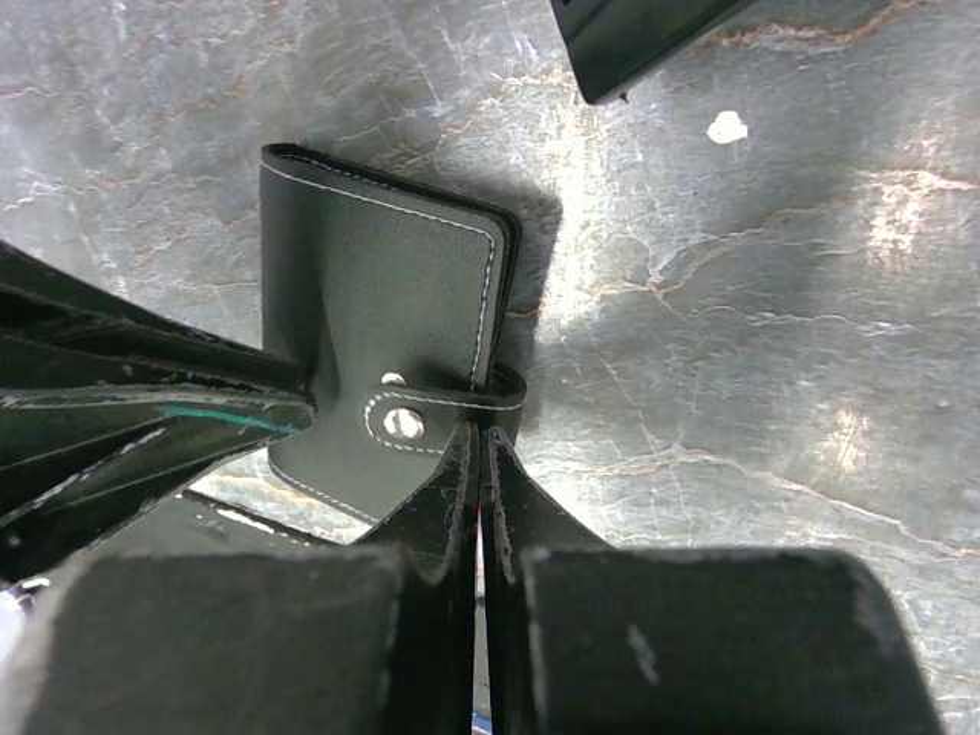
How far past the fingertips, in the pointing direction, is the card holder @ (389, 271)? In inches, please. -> 1.2 inches.
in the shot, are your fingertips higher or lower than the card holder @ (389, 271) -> Lower.
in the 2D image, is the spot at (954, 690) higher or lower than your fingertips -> Lower.
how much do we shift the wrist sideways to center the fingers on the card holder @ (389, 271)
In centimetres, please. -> 2.1 centimetres to the left.
